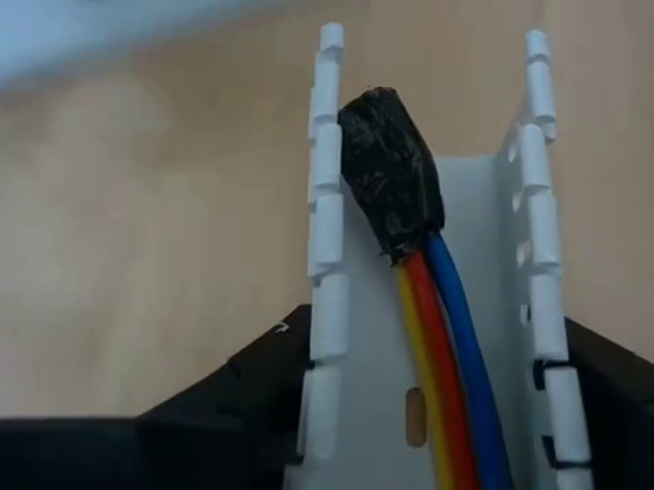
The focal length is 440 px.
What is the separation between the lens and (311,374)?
0.078 meters

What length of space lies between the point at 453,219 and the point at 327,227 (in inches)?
1.90

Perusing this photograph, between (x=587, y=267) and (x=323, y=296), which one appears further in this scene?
(x=587, y=267)

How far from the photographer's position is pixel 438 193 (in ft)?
0.325

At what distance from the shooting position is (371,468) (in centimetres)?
9.5

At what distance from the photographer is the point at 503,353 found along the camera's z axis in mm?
99

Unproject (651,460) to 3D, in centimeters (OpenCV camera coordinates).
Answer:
(4.4, 2.9, 5.4)

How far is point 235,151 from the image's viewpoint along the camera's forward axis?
0.479ft

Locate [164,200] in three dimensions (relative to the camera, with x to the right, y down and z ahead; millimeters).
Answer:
(-50, -14, 144)

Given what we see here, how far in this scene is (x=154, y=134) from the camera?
0.155 meters

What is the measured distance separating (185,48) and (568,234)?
14.6cm

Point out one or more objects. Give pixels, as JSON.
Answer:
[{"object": "cables", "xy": [443, 368]}]

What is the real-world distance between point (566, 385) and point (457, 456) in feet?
0.095

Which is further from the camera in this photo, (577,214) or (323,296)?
(577,214)

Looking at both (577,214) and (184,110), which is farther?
(184,110)

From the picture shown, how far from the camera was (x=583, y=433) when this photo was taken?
0.225ft

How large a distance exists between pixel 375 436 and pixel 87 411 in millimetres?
79

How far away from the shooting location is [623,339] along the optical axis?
0.102 metres
